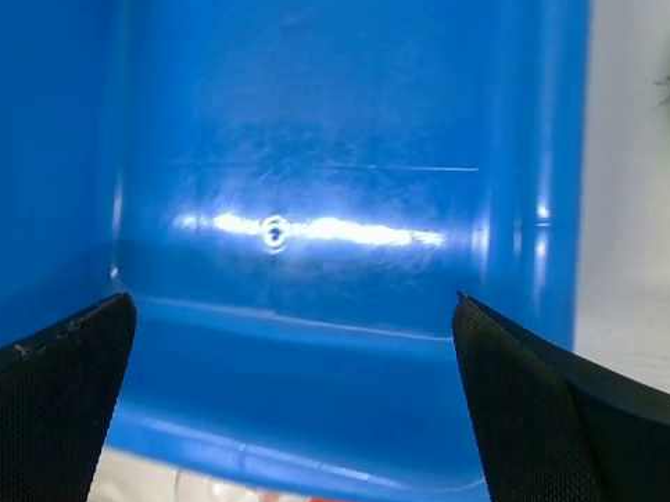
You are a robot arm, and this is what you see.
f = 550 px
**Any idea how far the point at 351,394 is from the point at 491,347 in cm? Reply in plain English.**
Between the point at 351,394 and the point at 491,347, the distance is 18.9 cm.

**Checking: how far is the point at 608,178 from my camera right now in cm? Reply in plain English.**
In camera coordinates, the point at 608,178 has a depth of 32.5 cm.

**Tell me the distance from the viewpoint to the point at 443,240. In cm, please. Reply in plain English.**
Seen from the camera, the point at 443,240 lies at a depth of 35.5 cm.

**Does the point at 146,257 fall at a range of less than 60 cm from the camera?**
yes

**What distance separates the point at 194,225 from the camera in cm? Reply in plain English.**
The z-distance from the camera to the point at 194,225 is 41.8 cm.

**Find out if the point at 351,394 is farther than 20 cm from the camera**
yes

